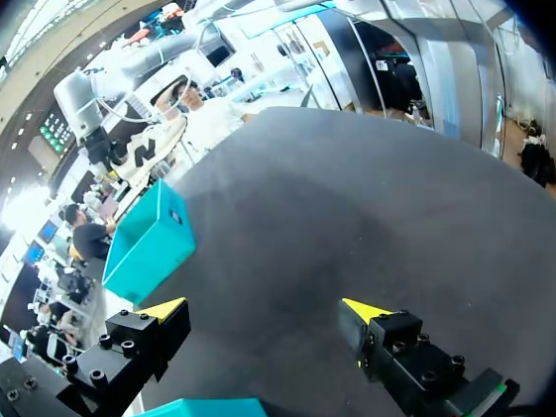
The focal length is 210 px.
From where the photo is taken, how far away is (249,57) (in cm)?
426.3

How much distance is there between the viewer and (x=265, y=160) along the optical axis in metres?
0.67

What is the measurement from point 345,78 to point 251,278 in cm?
211.6

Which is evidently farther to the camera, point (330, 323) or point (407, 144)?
point (407, 144)

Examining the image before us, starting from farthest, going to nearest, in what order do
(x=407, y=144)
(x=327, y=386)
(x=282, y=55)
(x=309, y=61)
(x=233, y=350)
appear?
1. (x=282, y=55)
2. (x=309, y=61)
3. (x=407, y=144)
4. (x=233, y=350)
5. (x=327, y=386)

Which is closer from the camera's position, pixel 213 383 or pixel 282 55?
pixel 213 383

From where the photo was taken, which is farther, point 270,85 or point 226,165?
point 270,85

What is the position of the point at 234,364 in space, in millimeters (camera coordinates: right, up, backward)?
(-69, -258, -271)

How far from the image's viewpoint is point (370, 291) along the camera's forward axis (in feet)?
0.86

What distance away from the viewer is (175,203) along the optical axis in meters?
0.67

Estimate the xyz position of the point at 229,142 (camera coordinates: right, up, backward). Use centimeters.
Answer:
(-23.8, 33.4, -99.2)

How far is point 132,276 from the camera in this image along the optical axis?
45.9cm

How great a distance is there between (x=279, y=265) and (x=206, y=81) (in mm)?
6349

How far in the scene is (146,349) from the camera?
2.11 inches

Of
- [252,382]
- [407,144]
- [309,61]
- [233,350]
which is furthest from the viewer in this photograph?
[309,61]

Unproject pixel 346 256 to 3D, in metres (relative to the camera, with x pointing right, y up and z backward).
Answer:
(0.112, -0.075, -0.321)

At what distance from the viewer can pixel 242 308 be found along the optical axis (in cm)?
34.5

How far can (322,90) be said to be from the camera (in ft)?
6.23

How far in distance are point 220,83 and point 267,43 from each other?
2010 mm

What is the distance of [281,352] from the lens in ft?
0.85

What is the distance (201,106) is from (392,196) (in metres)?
1.54

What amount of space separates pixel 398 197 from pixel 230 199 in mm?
454

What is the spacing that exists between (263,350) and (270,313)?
6.4 cm
